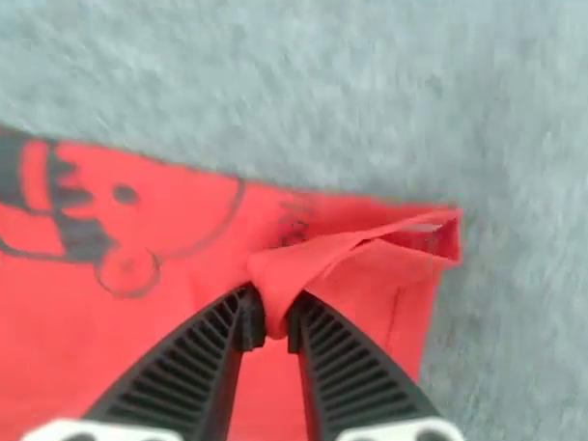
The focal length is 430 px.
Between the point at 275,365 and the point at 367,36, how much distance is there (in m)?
0.172

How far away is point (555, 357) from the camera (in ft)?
0.782

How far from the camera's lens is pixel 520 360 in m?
0.235

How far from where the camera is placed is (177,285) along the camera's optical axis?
0.654ft

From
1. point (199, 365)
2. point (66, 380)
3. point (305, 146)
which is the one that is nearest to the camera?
point (199, 365)

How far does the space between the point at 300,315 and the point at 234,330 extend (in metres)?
0.020

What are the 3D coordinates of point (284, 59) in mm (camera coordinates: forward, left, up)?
(221, 5, 81)

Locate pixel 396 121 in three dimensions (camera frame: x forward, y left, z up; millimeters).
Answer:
(229, -54, 52)

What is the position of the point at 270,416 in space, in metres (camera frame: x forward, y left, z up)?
(0.202, 0.011, -0.091)

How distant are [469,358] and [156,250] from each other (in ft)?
0.557

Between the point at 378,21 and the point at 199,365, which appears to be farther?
the point at 378,21

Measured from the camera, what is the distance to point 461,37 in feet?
0.773

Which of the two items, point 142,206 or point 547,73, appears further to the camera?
point 547,73

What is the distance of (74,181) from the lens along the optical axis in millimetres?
197

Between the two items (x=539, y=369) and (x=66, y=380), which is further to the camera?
(x=539, y=369)

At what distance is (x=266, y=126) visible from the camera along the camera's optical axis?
219 mm

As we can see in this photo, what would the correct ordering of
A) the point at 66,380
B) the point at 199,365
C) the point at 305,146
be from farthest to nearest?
the point at 305,146 → the point at 66,380 → the point at 199,365

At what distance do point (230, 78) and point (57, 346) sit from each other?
14.5 cm

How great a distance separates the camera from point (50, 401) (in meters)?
0.186

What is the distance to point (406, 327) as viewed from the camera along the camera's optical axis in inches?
8.31

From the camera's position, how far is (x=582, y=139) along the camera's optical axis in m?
0.245

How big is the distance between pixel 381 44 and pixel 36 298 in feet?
0.673

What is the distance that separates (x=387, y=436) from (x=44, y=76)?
0.694 feet
